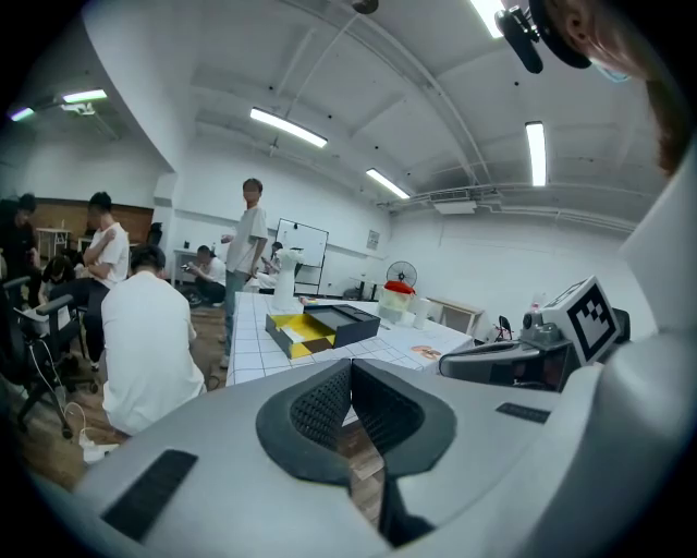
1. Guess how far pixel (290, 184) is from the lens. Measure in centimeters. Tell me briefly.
The depth of pixel (290, 184) is 333.9 centimeters.
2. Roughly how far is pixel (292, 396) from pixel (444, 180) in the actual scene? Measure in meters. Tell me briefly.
The direct distance between pixel (292, 396) and pixel (444, 180) works out to 4.624 meters.
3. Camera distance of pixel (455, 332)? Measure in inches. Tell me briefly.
The range from the camera to pixel (455, 332) is 36.3 inches.
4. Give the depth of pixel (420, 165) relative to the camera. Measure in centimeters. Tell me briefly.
From where the picture was taken, pixel (420, 165) is about 301.3 centimeters away.
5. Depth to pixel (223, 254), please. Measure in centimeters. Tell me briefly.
Pixel (223, 254) is at a depth of 291.3 centimeters.
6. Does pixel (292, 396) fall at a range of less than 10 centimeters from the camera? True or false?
true
